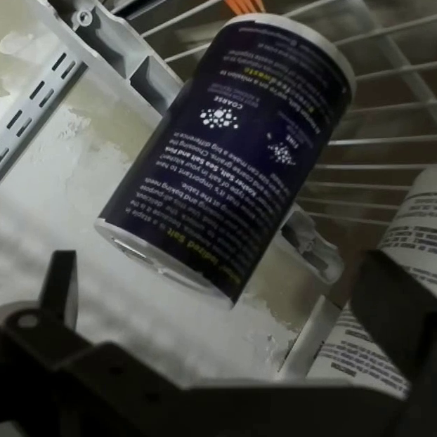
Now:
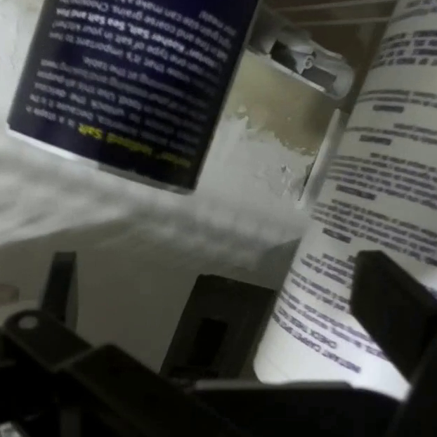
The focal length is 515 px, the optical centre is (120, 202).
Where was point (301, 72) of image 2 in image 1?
[302, 253]
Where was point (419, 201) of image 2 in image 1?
hidden
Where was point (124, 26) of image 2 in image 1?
[217, 169]
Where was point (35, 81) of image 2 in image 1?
[137, 191]
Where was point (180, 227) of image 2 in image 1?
[169, 368]
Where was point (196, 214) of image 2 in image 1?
[185, 359]
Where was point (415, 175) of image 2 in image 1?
hidden
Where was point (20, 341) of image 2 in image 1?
on the gripper
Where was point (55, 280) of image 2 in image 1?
on the gripper
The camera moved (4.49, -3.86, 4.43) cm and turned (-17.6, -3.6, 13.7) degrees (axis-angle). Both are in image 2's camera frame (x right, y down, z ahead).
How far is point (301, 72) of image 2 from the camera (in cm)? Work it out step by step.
Match in image 1: (302, 253)
Lens distortion: small
Without the rotation = (302, 253) rotated by (17.6, 3.6, -13.7) degrees = (333, 42)
Shift in x = 333 - 301 = 32 px
Pixels from centre = 333 - 120 = 213 px
Depth = (focal length · move right - pixels from centre · move ahead) / shift = (515 · 4.49 - 213 · 4.43) / 32 = (2312.35 - 943.59) / 32 = 1368.76 / 32 = 42.8 cm
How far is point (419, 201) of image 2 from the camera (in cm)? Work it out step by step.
Match in image 1: hidden, so can't triangulate
Depth by eye ≈ 18.6 cm
